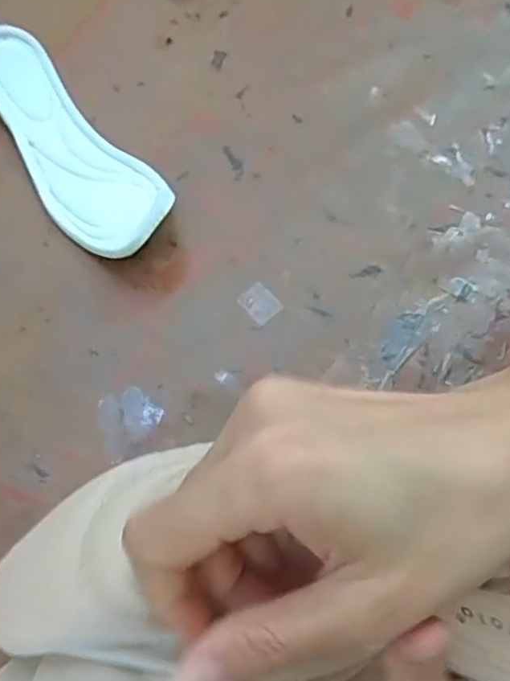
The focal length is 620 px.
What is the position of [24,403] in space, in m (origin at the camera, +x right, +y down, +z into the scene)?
(-0.151, 0.043, 0.403)

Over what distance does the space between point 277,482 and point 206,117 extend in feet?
1.378

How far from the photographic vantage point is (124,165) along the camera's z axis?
1.591 ft

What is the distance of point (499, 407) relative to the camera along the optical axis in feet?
0.593

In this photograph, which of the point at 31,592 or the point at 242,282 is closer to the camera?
the point at 31,592

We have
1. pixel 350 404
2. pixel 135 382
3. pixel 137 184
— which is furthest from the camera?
pixel 137 184

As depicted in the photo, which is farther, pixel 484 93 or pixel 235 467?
pixel 484 93

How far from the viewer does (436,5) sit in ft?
1.857

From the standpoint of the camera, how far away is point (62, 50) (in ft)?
1.762

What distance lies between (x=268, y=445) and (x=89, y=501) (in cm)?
9.7

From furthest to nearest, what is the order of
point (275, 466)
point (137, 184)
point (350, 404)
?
point (137, 184)
point (350, 404)
point (275, 466)

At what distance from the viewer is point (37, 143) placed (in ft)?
1.600

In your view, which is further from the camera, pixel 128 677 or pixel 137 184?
pixel 137 184

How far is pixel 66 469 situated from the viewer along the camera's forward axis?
381mm

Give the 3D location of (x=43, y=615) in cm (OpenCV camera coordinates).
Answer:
(-6.6, 8.5, 18.0)

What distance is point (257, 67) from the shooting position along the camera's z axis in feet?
1.756

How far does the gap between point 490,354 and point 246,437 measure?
1.023ft

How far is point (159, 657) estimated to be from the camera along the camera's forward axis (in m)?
0.175

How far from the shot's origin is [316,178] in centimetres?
48.8

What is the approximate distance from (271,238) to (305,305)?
5.8cm

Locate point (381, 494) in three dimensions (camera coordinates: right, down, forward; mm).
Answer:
(31, 38, 147)

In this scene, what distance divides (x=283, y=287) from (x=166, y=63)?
21.6cm

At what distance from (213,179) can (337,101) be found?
12.3 centimetres
